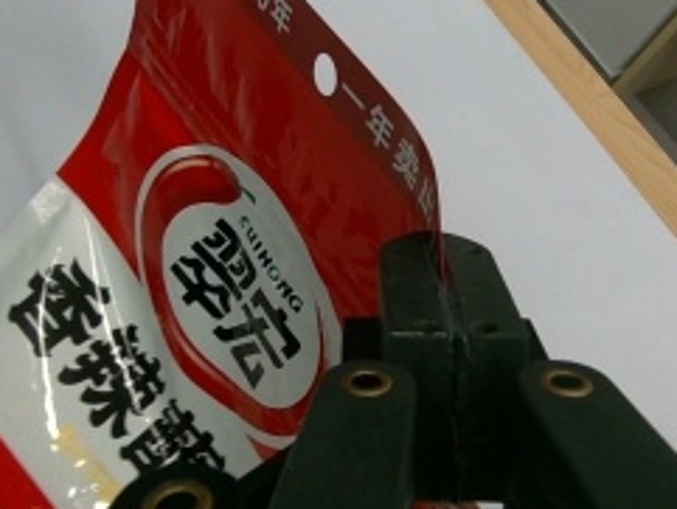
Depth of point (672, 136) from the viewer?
1.513 metres

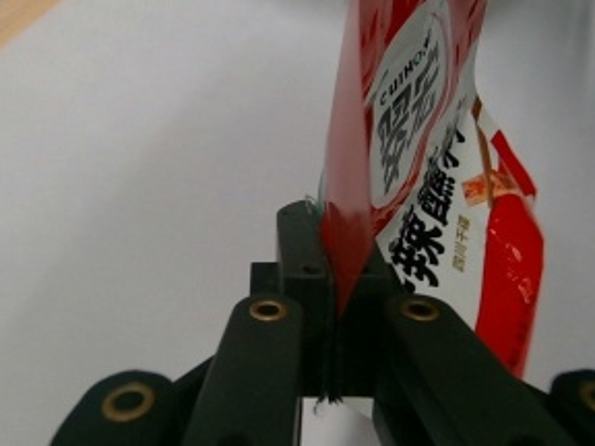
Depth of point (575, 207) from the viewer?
0.263 metres

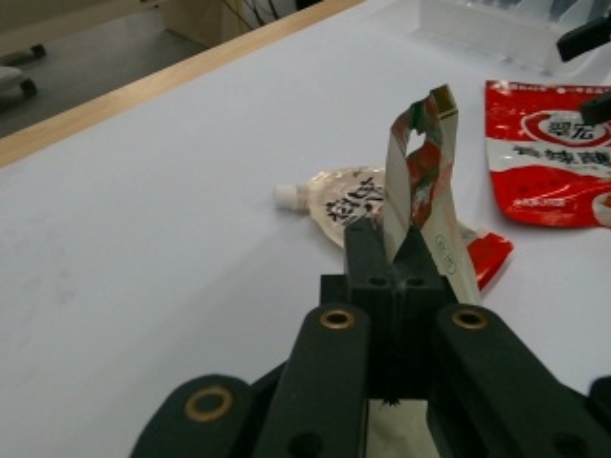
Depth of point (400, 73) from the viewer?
0.479 metres

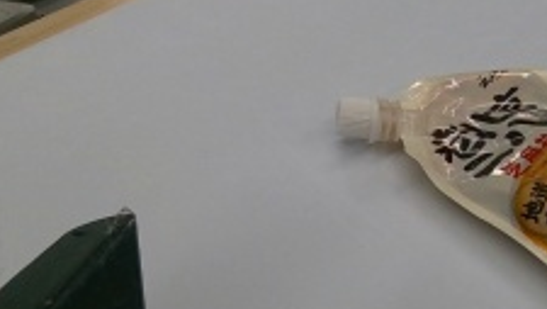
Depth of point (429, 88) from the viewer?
0.249 metres

